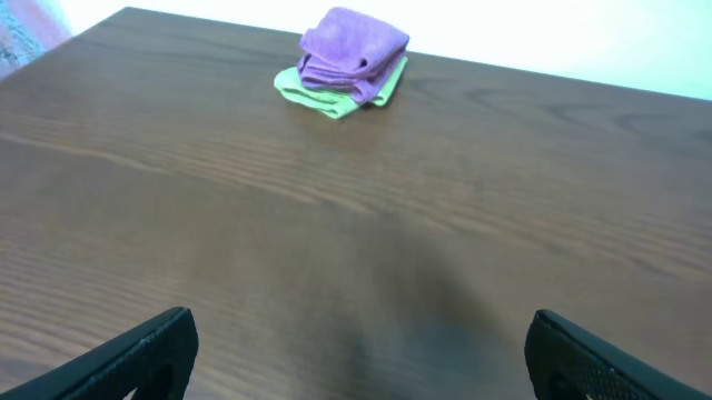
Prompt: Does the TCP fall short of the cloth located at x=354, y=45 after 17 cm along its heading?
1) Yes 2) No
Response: 1)

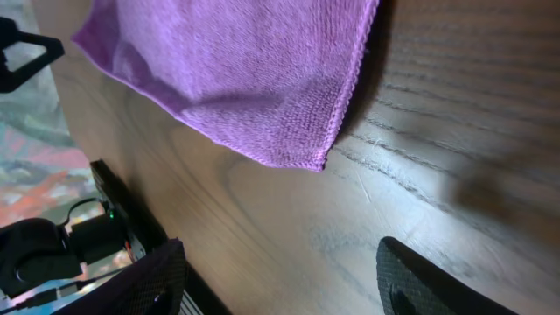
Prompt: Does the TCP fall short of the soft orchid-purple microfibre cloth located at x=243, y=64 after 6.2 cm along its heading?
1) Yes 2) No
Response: 1)

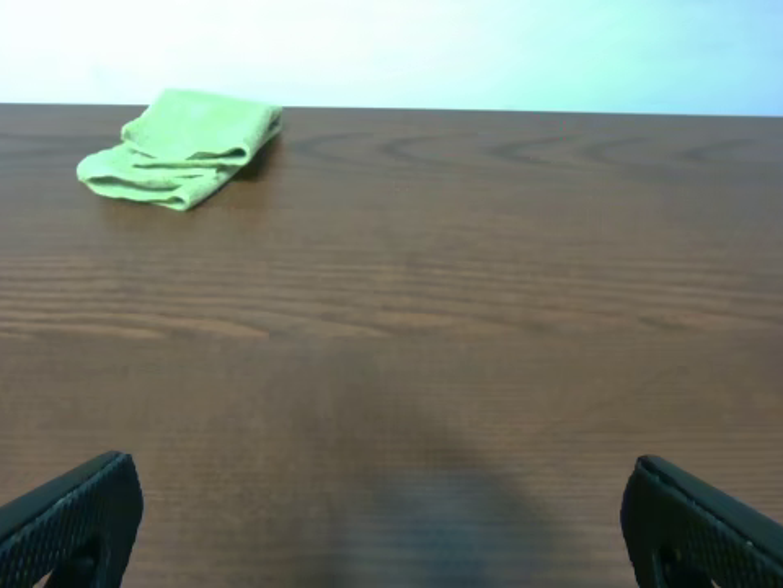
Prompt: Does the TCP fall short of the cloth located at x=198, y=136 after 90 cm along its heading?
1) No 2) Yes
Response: 1)

